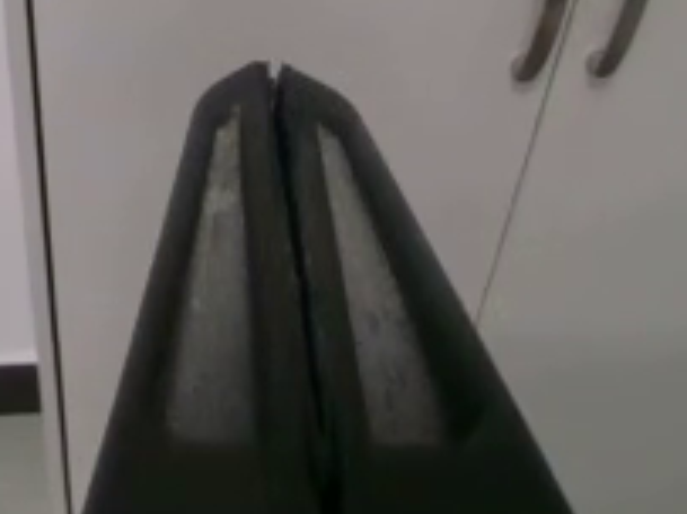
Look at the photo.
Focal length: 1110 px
1. the depth at pixel <296, 49>? Roughly is fine.
around 47 cm
2. How far does pixel <45, 262> lie from the point of view of this shot? Roughly is fine.
around 52 cm
3. What's the range from the camera to pixel <573, 363>? Roughly is fine.
around 70 cm
4. Please tell me the depth of pixel <593, 109> as seen from the camera. Roughly is fine.
around 54 cm
5. Next, the distance between pixel <593, 109> and pixel <624, 116>. Roughly is fine.
around 2 cm
6. Do you think pixel <573, 339> or pixel <624, 116> is closer to the camera?
pixel <624, 116>
7. What's the camera's distance to pixel <445, 1>? Roughly is fine.
around 48 cm
